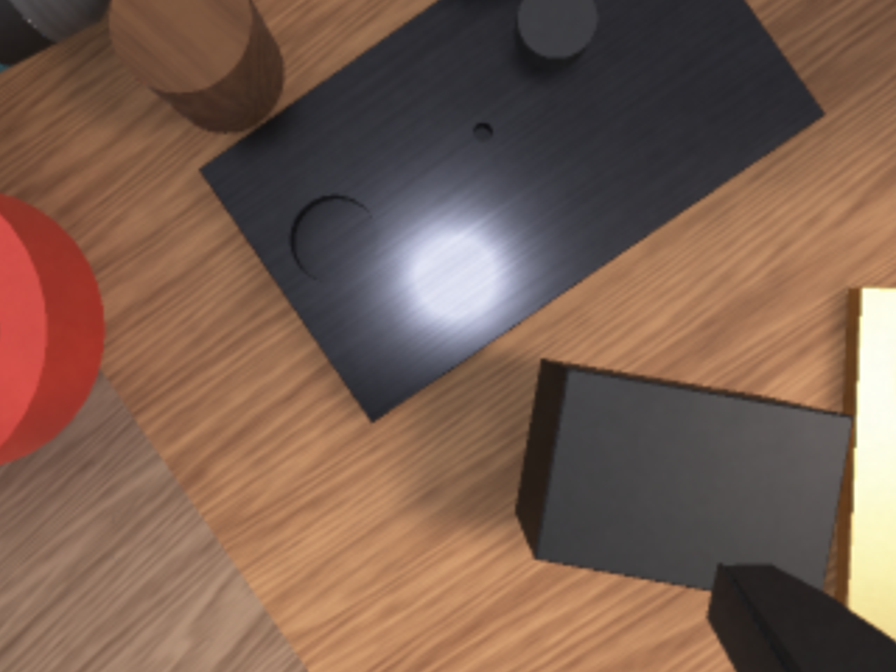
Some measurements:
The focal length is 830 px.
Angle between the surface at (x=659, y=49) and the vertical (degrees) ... 90°
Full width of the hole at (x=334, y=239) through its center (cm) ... 3 cm
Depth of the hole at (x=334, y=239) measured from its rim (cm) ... 1 cm
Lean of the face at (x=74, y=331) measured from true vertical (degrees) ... 0°
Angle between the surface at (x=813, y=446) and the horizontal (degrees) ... 0°
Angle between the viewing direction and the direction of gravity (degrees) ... 1°
